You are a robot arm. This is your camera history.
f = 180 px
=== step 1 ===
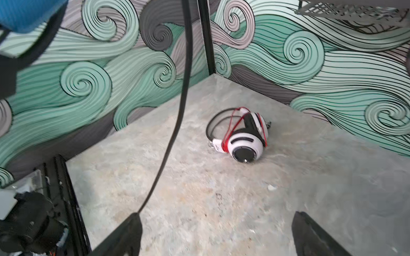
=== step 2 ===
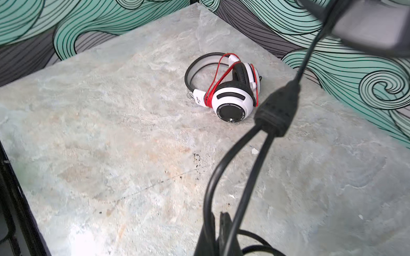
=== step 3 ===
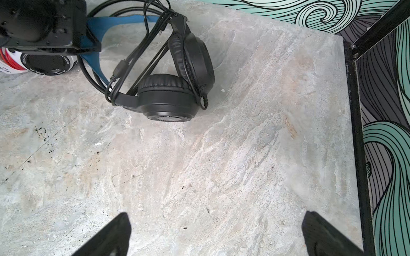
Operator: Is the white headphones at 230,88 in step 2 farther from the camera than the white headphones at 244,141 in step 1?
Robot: no
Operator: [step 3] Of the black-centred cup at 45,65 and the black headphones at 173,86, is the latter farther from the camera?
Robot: no
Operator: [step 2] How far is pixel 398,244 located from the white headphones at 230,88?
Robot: about 0.445 m
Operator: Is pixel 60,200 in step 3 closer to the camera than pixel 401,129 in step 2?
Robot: yes
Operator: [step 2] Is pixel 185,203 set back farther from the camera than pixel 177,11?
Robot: no
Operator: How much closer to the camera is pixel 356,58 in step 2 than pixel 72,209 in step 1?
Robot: 0.087 m
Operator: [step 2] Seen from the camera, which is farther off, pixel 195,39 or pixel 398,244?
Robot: pixel 195,39
